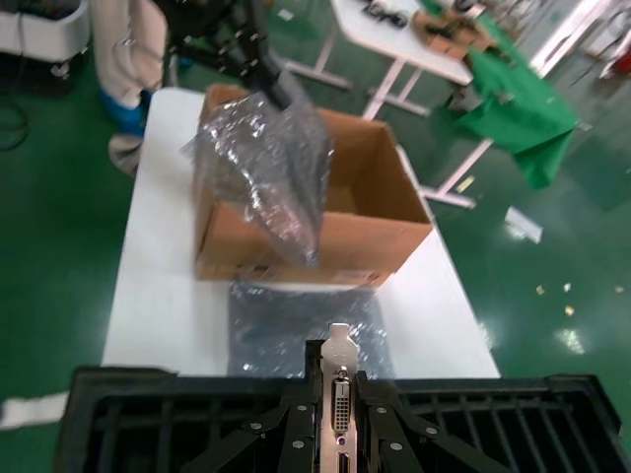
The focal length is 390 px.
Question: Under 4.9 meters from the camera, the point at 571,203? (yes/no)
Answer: yes

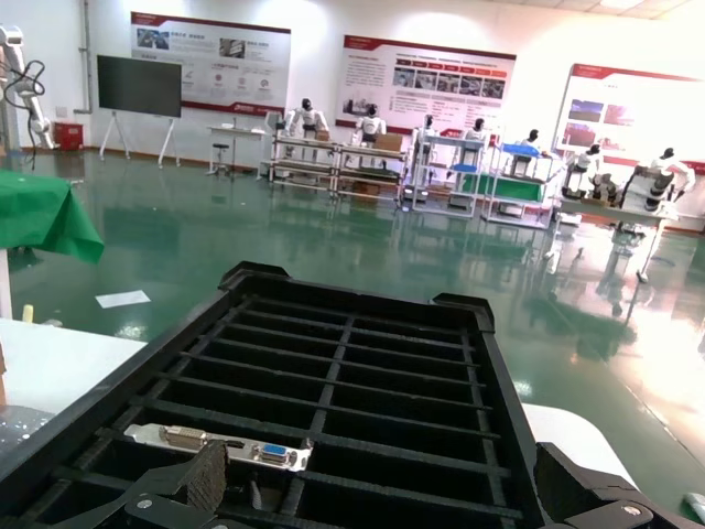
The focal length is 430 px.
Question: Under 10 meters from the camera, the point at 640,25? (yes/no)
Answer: yes

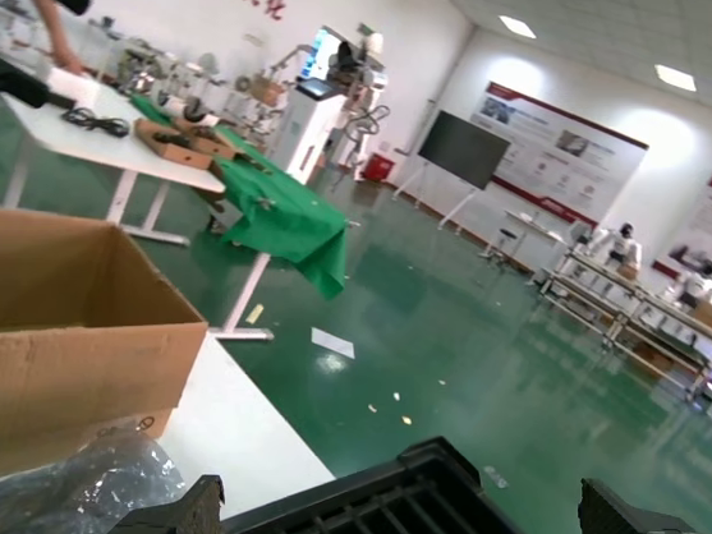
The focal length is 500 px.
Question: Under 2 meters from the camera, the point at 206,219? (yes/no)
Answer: no

